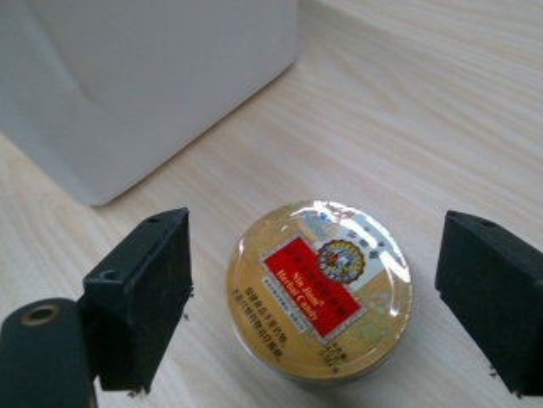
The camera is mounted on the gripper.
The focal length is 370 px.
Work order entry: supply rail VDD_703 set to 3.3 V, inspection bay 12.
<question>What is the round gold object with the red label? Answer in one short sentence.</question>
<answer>It is a tin of Nin Jiom Herbal Candy.</answer>
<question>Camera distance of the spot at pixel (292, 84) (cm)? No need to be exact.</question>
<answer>About 23cm.</answer>
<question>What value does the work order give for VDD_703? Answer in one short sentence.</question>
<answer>VDD_703 is set to 3.3 V.</answer>
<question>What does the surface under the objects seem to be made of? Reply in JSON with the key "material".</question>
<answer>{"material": "wood or wood-look laminate"}</answer>
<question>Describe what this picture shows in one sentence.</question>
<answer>A round gold tin of herbal candy sits on a pale wood-grain surface between two black gripper fingers, with a plain white box-like object behind it.</answer>
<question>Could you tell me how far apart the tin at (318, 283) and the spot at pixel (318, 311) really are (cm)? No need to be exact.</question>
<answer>About 1cm.</answer>
